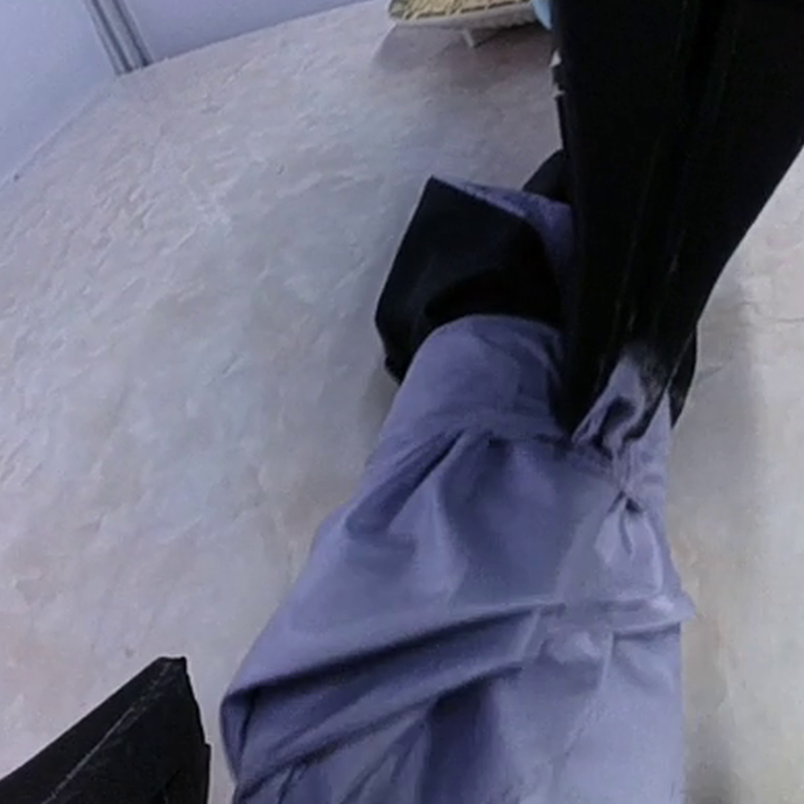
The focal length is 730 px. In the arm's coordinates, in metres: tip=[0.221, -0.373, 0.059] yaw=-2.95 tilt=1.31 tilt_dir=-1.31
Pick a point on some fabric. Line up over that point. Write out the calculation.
Fabric: at (463, 670)
Going straight down, the gripper lands at: (508, 701)
Offset right in the picture ≈ -0.003 m
Offset up in the picture ≈ 0.001 m
Picture right, in the arm's axes = (cos(yaw), sin(yaw)) = (cos(-2.95), sin(-2.95)) = (-0.982, -0.190)
Picture up, in the arm's axes = (-sin(yaw), cos(yaw)) = (0.190, -0.982)
Move = offset right · picture right + offset up · picture up = -0.003 · (-0.982, -0.190) + 0.001 · (0.190, -0.982) = (0.003, 0.000) m
New position = tip + move = (0.221, -0.373) + (0.003, 0.000) = (0.224, -0.373) m
Length of the move = √(0.003² + 0.000²) = 0.003 m
Lined up already (within 0.02 m)? 0.003 < 0.02, so yes
